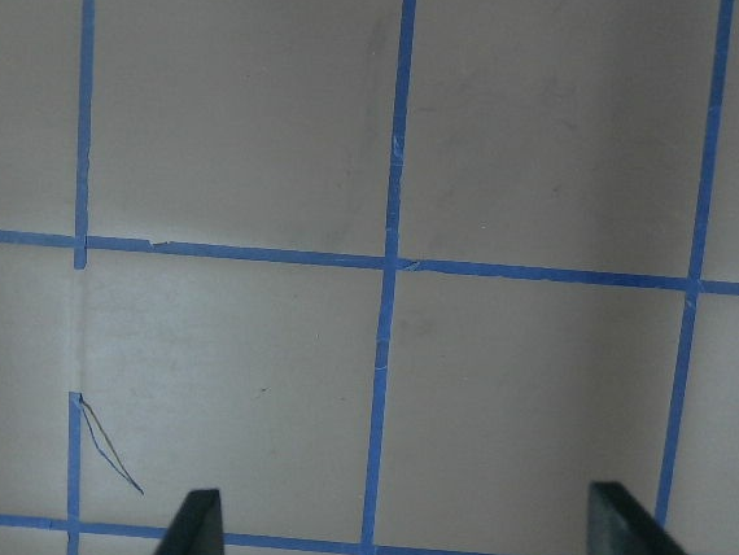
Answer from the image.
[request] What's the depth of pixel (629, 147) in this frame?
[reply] 0.468 m
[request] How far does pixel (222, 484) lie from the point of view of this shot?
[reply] 0.495 m
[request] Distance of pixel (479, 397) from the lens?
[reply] 0.488 m
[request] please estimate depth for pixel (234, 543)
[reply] 0.500 m
